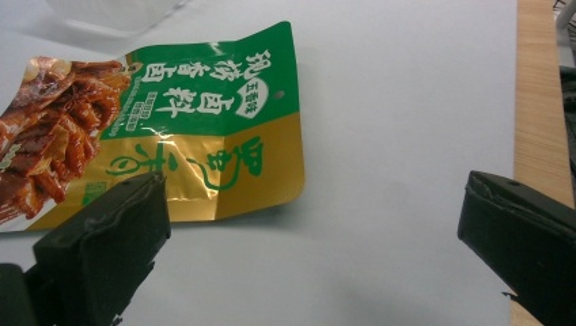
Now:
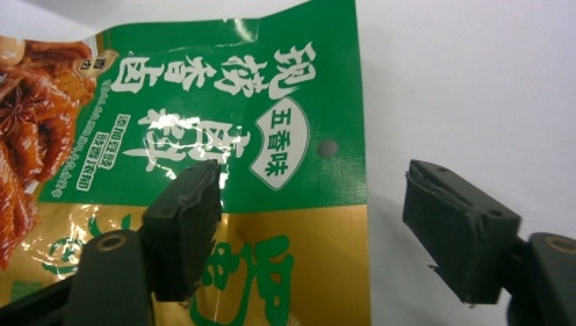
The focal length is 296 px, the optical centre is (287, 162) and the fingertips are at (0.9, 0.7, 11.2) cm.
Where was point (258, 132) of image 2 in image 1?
[238, 96]
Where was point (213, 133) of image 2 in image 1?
[211, 99]
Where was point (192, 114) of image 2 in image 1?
[197, 89]
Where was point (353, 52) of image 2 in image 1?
[291, 51]
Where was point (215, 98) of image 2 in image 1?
[211, 81]
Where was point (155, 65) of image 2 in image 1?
[170, 67]
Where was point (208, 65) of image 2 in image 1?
[205, 65]
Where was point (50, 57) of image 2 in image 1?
[93, 69]
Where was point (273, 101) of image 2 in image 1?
[247, 80]
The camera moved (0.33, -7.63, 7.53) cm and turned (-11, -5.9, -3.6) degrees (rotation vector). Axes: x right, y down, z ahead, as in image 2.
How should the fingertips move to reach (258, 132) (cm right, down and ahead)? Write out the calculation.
In image 1: (238, 96)
Lens distortion: small
Without the rotation = (238, 96) rotated by (11, 5.9, 3.6) degrees = (273, 32)
Disparity in y = 32 - 132 = -100 px
Pixels from centre = 32 - 162 = -130 px
Depth = (focal length * move down - pixels from centre * move ahead) / disparity = (296 * (-7.63) - (-130) * 7.53) / (-100) = (-2258.48 - (-978.9)) / (-100) = -1279.58 / (-100) = 12.8 cm
Right of the camera = (x - centre x) * depth / focal length = (258 - 287) * 12.8 / 296 = -1.3 cm
Down from the camera = (y - centre y) * depth / focal length = (132 - 162) * 12.8 / 296 = -1.3 cm
From the fingertips = (right, down, depth) - fingertips = (-1.3, -1.3, 12.8) - (0.9, 0.7, 11.2) = (-2.2, -2.0, 1.6) cm
If I closed now, would that point be between the fingertips? no
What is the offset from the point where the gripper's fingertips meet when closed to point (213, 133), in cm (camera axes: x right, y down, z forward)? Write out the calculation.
In image 1: (211, 99)
Lens distortion: small
Without the rotation = (211, 99) rotated by (11, 5.9, 3.6) degrees = (245, 34)
Disparity in y = 34 - 133 = -99 px
Pixels from centre = 34 - 162 = -128 px
Depth = (focal length * move down - pixels from centre * move ahead) / disparity = (296 * (-7.63) - (-128) * 7.53) / (-99) = (-2258.48 - (-963.84)) / (-99) = -1294.64 / (-99) = 13.1 cm
Right of the camera = (x - centre x) * depth / focal length = (213 - 287) * 13.1 / 296 = -3.3 cm
Down from the camera = (y - centre y) * depth / focal length = (133 - 162) * 13.1 / 296 = -1.3 cm
From the fingertips = (right, down, depth) - fingertips = (-3.3, -1.3, 13.1) - (0.9, 0.7, 11.2) = (-4.2, -2.0, 1.9) cm
If I closed now, would that point be between the fingertips? no
